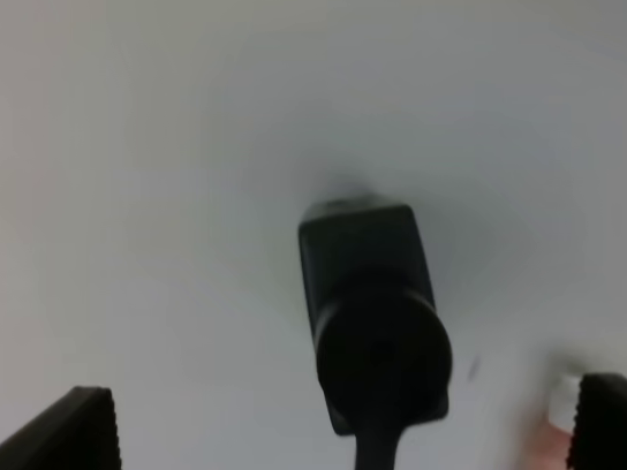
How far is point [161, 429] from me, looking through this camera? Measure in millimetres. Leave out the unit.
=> 314
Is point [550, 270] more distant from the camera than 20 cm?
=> Yes
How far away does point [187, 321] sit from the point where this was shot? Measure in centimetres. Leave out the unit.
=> 31.0
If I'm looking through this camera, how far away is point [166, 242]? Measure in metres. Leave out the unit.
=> 0.307
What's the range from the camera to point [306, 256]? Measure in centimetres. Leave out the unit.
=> 20.3
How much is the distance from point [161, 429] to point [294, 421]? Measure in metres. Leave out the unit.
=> 0.058
